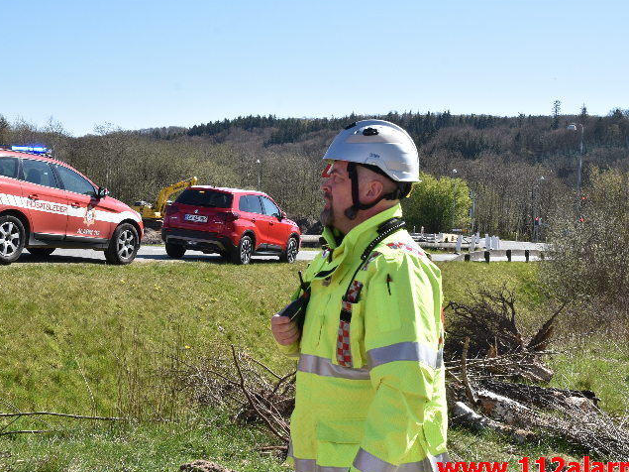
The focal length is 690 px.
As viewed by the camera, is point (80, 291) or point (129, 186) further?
point (129, 186)

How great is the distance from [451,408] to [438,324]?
17.4 feet

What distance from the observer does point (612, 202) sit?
33.0m

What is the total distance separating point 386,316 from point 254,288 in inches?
518

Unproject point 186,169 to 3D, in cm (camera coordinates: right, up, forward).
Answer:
(-1079, 565, 5865)

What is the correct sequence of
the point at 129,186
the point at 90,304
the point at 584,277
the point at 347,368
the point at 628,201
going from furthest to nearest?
the point at 129,186
the point at 628,201
the point at 584,277
the point at 90,304
the point at 347,368

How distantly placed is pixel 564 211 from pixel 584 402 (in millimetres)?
21976

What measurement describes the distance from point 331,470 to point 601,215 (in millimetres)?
26481

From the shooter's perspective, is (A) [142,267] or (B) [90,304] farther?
(A) [142,267]

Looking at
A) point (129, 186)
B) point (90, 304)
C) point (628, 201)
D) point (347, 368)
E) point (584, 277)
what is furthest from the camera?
point (129, 186)

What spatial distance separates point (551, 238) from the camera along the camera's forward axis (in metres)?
26.5

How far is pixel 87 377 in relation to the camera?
378 inches

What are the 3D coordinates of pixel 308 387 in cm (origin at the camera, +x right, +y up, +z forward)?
(-2, -54, 250)

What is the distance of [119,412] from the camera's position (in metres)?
7.52

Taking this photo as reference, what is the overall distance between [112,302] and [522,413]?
23.4ft

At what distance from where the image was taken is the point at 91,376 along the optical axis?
9.66 metres

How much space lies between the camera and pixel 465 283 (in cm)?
2320

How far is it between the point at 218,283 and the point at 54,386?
5.83 meters

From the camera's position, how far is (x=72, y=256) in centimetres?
1519

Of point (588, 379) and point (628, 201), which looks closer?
point (588, 379)

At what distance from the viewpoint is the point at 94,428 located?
7179mm

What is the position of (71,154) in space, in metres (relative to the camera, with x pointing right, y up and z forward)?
(-19.19, 6.46, 55.02)

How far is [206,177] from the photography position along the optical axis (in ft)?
196
